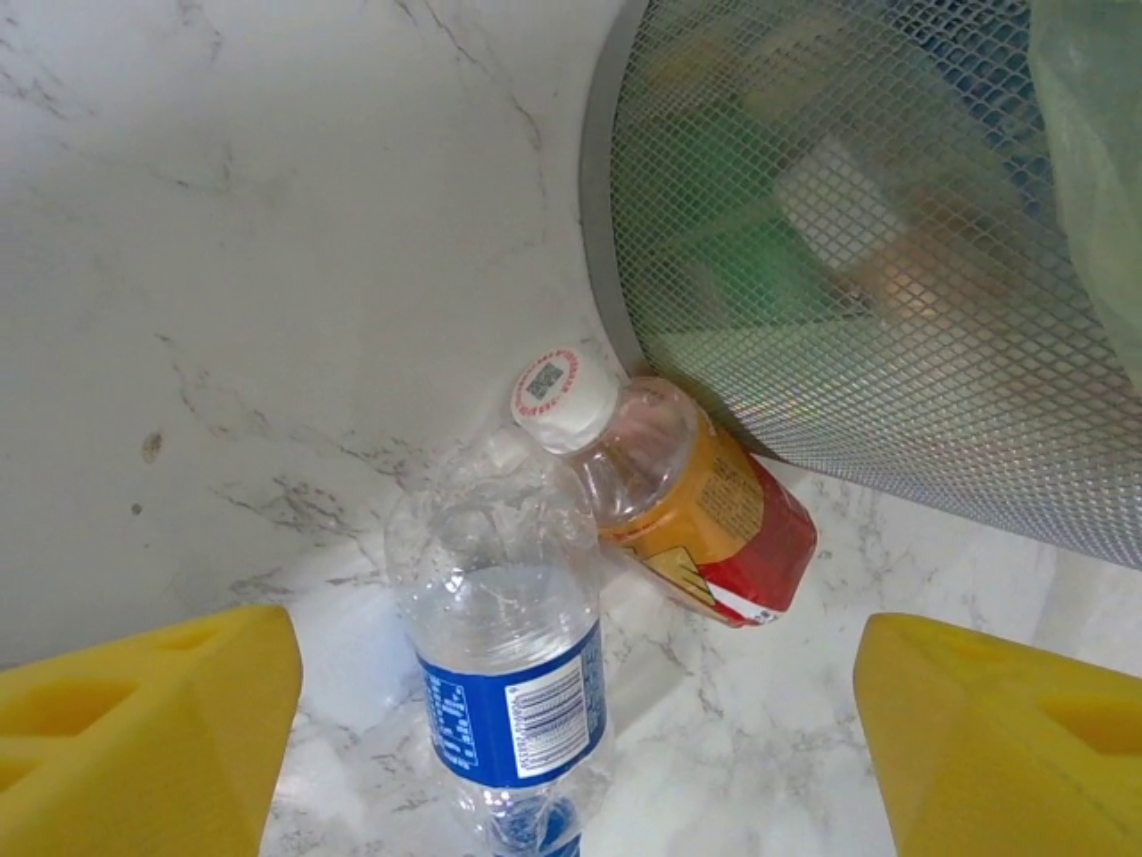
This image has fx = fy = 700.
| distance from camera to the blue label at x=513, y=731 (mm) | 194 |
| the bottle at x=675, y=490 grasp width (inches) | 2.0 |
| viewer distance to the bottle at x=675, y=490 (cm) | 21.5 |
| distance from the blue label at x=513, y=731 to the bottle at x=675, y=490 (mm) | 84 |
